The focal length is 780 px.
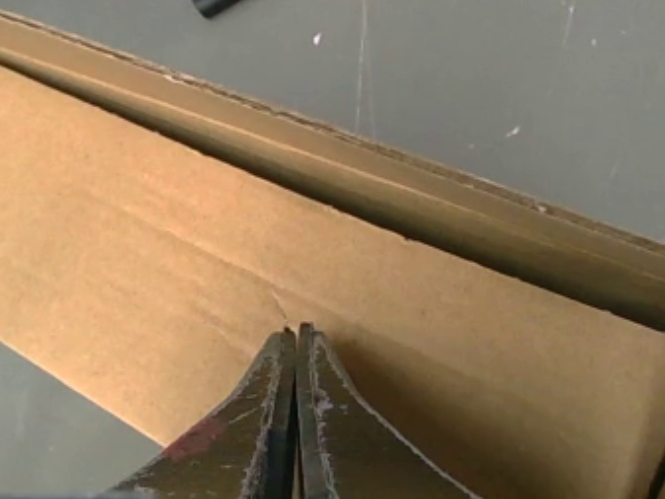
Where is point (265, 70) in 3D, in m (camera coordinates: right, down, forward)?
(-0.034, -0.092, 0.394)

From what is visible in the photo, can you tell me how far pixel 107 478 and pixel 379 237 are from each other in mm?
249

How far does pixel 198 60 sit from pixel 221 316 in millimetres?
280

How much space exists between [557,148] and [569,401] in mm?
219

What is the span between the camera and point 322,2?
0.397 metres

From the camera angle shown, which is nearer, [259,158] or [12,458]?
[259,158]

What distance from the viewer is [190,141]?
0.603 feet

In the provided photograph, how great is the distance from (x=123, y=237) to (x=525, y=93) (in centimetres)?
23.2

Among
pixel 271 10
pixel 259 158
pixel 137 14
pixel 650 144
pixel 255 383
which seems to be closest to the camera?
pixel 255 383

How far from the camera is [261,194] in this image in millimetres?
165

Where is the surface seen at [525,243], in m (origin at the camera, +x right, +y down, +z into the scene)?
(0.037, -0.001, 0.148)

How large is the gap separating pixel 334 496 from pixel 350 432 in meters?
0.020

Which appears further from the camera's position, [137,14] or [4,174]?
[137,14]

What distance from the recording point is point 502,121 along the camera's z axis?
1.141 feet

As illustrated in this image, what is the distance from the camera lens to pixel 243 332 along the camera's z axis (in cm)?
15.6

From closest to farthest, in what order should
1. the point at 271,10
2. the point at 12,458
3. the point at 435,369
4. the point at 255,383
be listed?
the point at 255,383 < the point at 435,369 < the point at 12,458 < the point at 271,10

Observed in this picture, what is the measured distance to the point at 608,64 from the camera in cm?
34.1

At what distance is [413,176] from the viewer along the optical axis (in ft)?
0.479

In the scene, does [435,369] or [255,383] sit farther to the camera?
[435,369]

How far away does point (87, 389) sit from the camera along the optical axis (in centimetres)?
16.1

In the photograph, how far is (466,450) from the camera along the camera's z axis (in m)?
0.138

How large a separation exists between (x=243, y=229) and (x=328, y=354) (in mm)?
43

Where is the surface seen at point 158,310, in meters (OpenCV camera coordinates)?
(-0.037, 0.013, 0.163)
